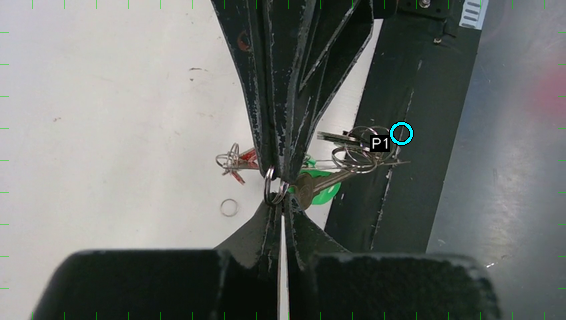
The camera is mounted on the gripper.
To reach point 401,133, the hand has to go right.
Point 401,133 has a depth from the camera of 37.9 centimeters.
